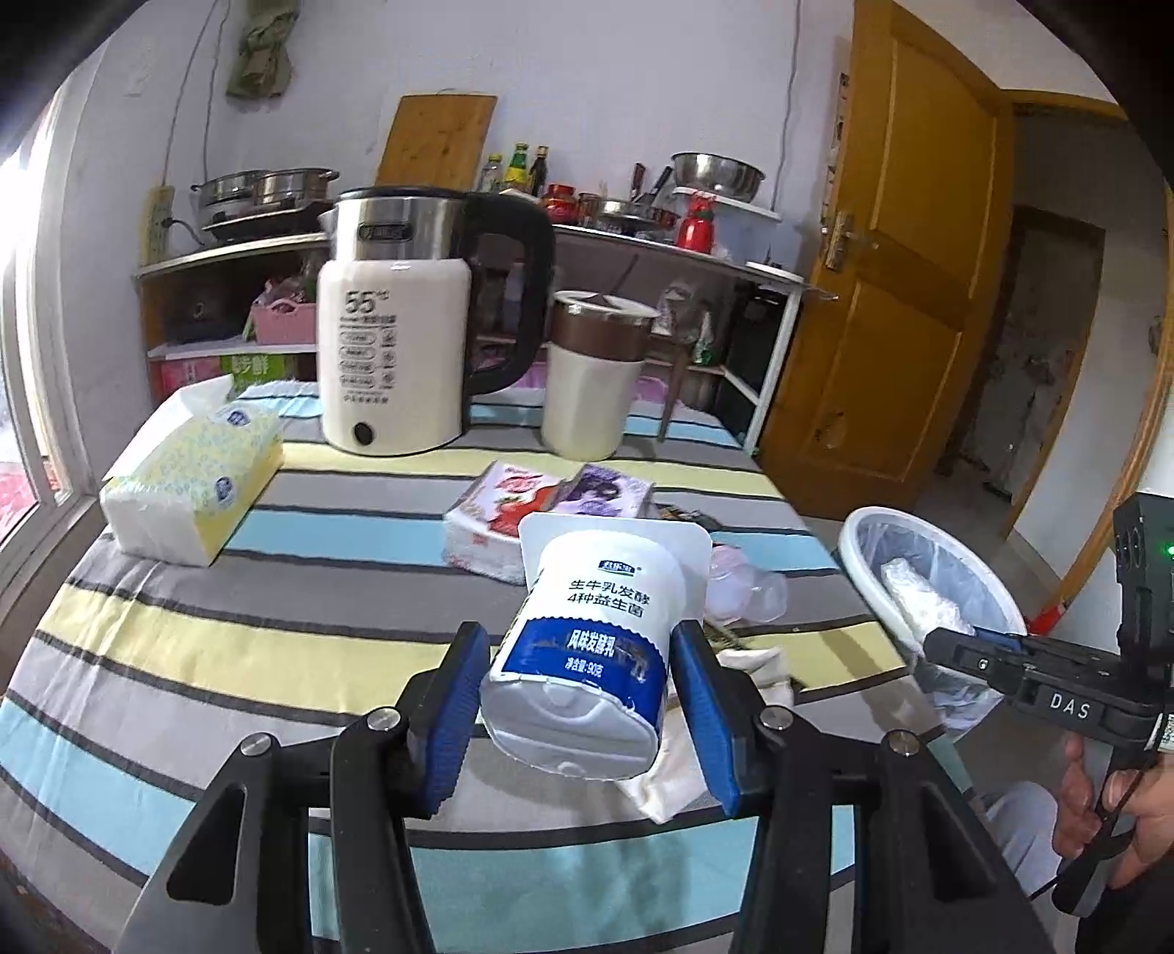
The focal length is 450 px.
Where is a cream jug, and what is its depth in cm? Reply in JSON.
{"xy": [595, 382], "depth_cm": 35.1}
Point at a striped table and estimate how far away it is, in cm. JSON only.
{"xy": [221, 646], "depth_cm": 17.1}
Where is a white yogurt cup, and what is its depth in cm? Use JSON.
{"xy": [588, 646], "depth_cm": 10.1}
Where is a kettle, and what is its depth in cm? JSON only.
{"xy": [397, 346], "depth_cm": 30.4}
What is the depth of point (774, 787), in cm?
6.1
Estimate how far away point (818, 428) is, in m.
1.249
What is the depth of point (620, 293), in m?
1.305
